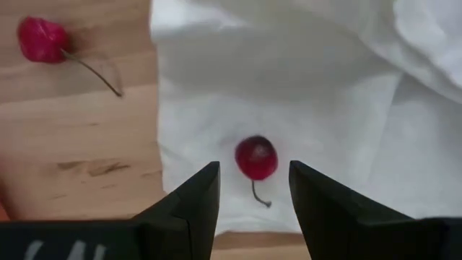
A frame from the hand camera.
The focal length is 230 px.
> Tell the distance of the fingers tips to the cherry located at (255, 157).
about 0.5in
